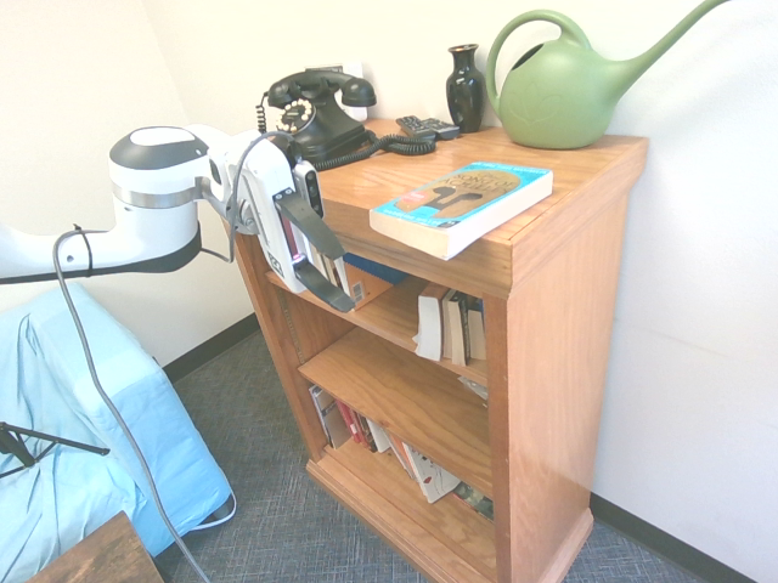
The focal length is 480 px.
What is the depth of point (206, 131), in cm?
63.0
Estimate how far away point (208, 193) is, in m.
0.59
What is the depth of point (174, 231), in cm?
59.0
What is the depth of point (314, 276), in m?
0.57
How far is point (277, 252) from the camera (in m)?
0.58
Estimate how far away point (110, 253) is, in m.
0.57
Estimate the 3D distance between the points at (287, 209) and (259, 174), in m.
0.04
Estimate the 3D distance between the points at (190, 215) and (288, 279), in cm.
14.6
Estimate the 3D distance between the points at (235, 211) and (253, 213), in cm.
2.3
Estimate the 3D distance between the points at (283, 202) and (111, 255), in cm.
24.5
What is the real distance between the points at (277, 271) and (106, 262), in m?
0.20
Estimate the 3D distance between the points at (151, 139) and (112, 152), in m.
0.04
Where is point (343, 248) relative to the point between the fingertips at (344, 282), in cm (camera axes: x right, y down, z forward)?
0.2, -3.3, -3.4
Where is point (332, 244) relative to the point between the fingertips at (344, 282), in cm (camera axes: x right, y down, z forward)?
-0.9, -3.7, -3.2
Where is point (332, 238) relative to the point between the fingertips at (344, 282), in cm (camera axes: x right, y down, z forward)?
-1.0, -4.3, -2.8
